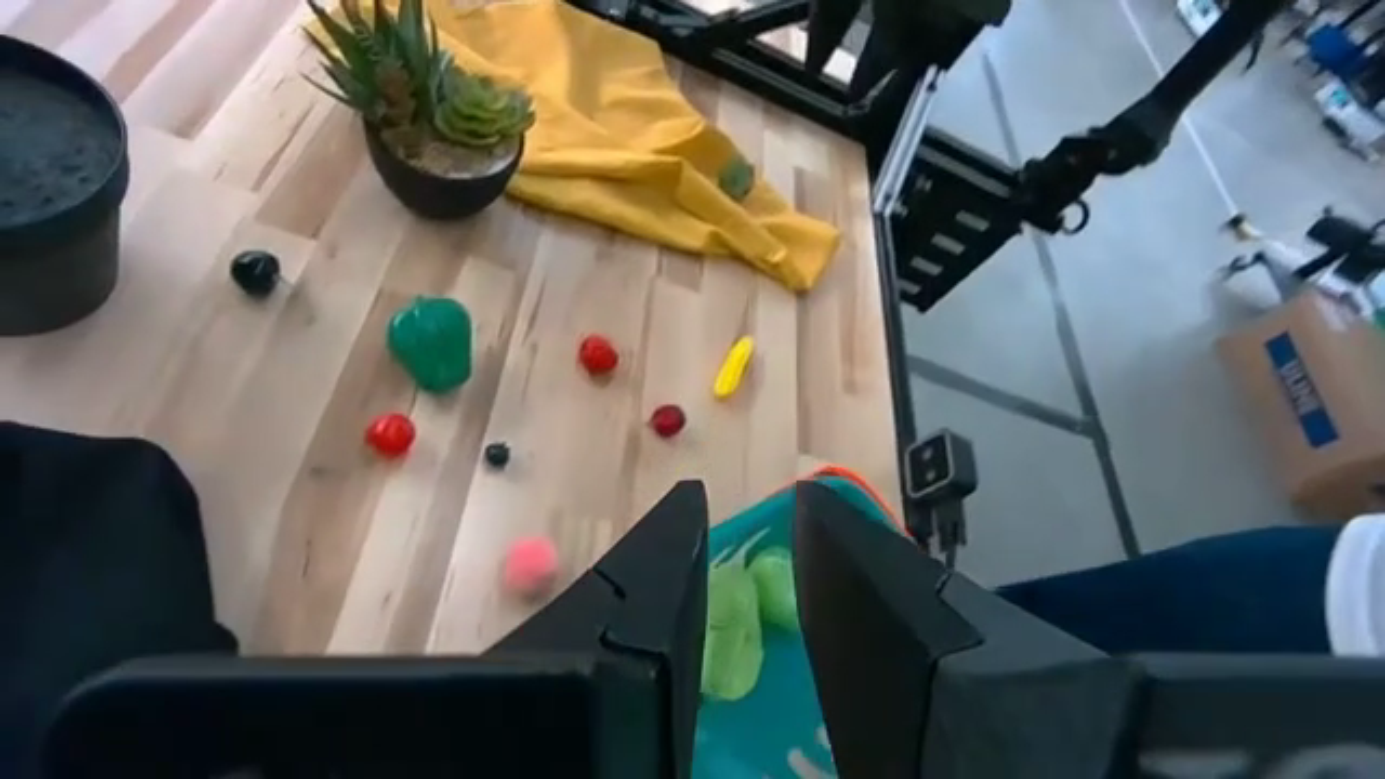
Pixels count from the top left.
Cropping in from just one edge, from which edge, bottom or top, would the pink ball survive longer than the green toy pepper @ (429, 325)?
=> top
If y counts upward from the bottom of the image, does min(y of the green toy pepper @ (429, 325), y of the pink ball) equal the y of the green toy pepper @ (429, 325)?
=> no
